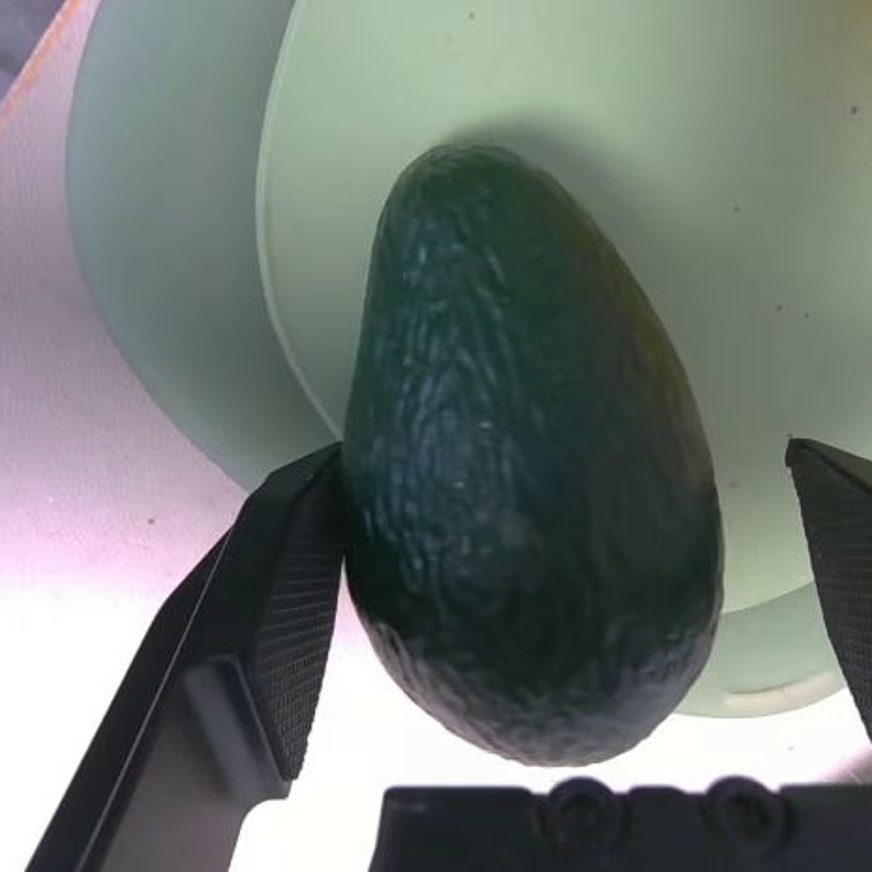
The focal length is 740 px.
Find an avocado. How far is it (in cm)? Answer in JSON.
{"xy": [537, 529], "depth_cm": 9.6}
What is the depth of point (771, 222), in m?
0.142
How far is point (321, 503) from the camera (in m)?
0.106
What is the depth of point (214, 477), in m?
0.148
